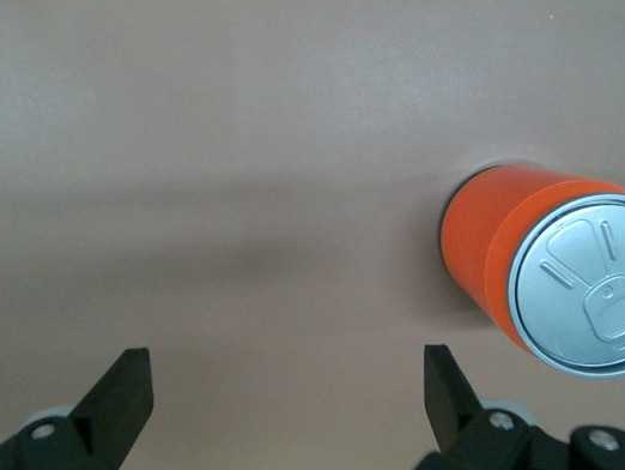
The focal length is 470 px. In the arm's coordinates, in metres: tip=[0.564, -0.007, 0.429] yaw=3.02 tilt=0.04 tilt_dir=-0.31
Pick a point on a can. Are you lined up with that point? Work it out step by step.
Can: pixel (577, 265)
Going straight down, the gripper lands at: (319, 193)
Gap right in the image ≈ 0.227 m
Gap up in the image ≈ -0.040 m
Image right, in the arm's axes = (cos(yaw), sin(yaw)) = (cos(3.02), sin(3.02)) = (-0.993, 0.121)
Image up, in the arm's axes = (-sin(yaw), cos(yaw)) = (-0.121, -0.993)
Move = gap right · image right + gap up · image up = 0.227 · (-0.993, 0.121) + (-0.040) · (-0.121, -0.993) = (-0.221, 0.067) m
Target = tip + move = (0.564, -0.007) + (-0.221, 0.067) = (0.343, 0.060) m
Distance to move = √((-0.221)² + 0.067²) = 0.231 m
Lined up (within 0.02 m)? 0.231 ≥ 0.02, so no
